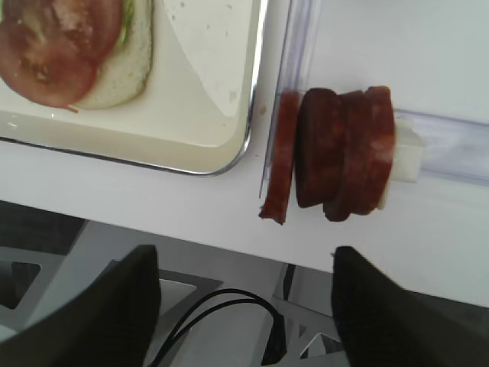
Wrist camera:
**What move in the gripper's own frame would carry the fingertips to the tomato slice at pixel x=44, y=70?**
4.4 in left, 2.0 in up, 4.6 in forward

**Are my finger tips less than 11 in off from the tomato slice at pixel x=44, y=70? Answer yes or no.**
Yes

